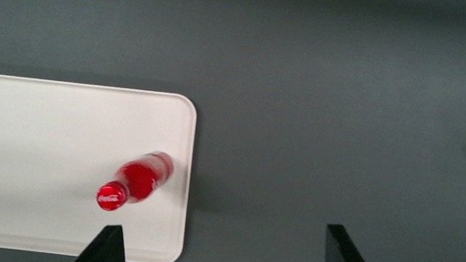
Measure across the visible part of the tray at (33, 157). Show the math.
Real size ≈ 26.8 cm
Opposite edges: (59, 253), (77, 84)
Apparent size = √((77 − 59)² + (253 − 84)²) = 170 px
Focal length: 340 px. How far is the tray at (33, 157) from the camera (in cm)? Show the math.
Distance = focal length × real size / apparent size = 340 × 26.8 / 170 = 53.6 cm
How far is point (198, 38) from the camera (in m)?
0.541
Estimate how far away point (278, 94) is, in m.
0.541
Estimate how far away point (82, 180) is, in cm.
53.8
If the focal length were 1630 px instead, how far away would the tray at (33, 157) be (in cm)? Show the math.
Distance = focal length × real size / apparent size = 1630 × 26.8 / 170 = 257.0 cm
